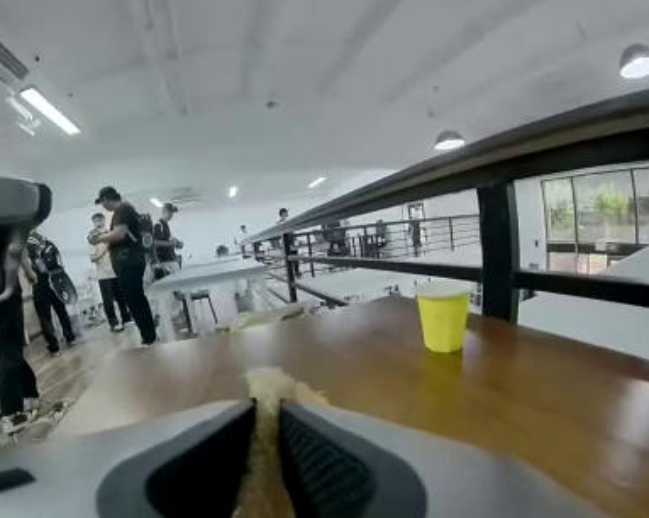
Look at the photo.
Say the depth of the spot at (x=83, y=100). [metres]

2.26 m

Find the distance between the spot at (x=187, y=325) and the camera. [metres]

2.59 m

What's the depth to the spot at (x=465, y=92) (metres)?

4.16 m

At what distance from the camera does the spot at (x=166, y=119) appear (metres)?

3.30 m

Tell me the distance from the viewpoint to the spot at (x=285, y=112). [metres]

3.94 m

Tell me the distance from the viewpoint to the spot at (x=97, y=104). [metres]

2.47 m

